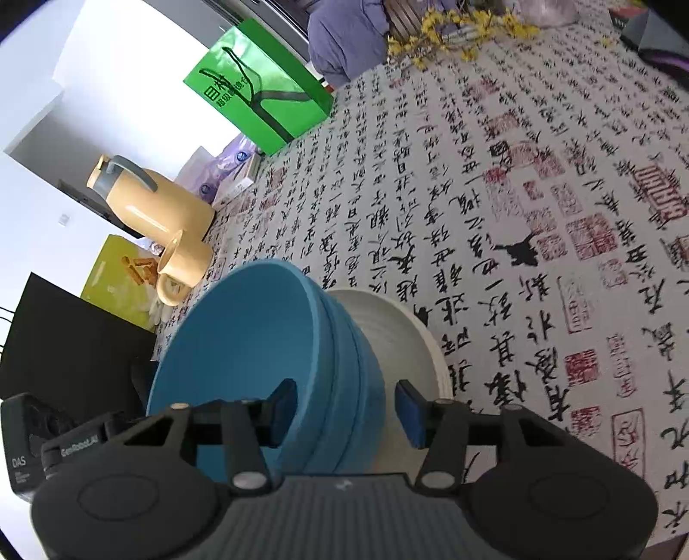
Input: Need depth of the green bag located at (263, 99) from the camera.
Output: ~51.3 centimeters
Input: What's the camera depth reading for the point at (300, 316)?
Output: ~18.4 centimeters
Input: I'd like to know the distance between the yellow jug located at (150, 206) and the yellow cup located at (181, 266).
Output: ~18.0 centimeters
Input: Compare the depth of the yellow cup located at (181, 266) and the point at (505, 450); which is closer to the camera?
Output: the point at (505, 450)
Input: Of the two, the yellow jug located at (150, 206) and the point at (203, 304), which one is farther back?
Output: the yellow jug located at (150, 206)
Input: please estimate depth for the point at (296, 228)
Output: ~41.8 centimeters
